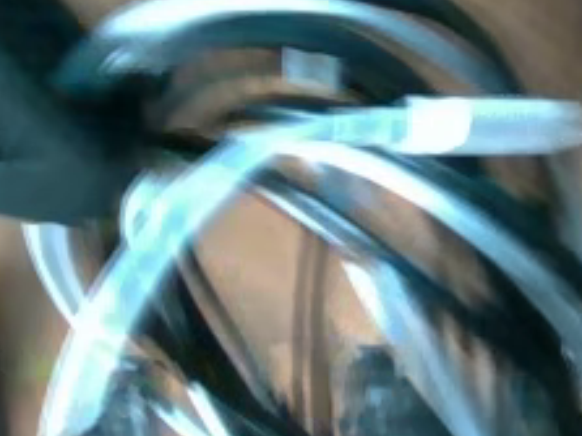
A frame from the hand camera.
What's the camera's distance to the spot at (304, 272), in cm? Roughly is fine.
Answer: ~23 centimetres.
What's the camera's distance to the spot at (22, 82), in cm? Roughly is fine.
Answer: ~11 centimetres.
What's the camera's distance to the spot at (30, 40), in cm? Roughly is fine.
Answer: ~11 centimetres.
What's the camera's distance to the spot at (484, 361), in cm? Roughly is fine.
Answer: ~16 centimetres.
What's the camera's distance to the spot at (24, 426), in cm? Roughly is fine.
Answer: ~36 centimetres.
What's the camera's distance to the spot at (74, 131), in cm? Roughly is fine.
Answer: ~11 centimetres.
